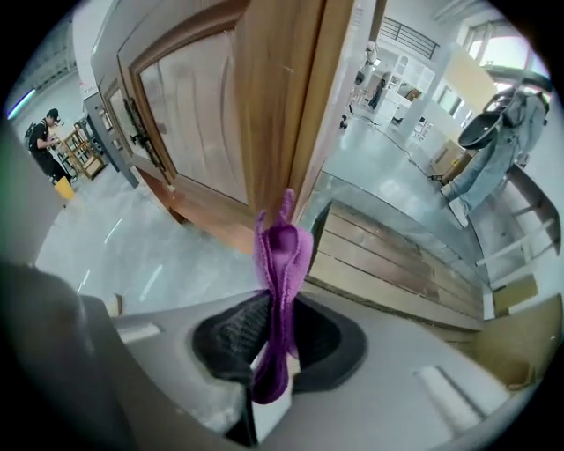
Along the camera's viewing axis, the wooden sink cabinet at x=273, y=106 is 0.083 m out.
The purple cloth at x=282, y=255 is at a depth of 0.111 m.
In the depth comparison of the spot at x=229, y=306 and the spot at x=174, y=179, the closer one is the spot at x=229, y=306.
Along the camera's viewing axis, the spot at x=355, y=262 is 0.474 m out.
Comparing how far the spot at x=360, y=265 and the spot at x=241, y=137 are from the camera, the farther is the spot at x=360, y=265.
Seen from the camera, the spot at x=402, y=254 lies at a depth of 0.513 m.
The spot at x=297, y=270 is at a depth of 0.108 m.
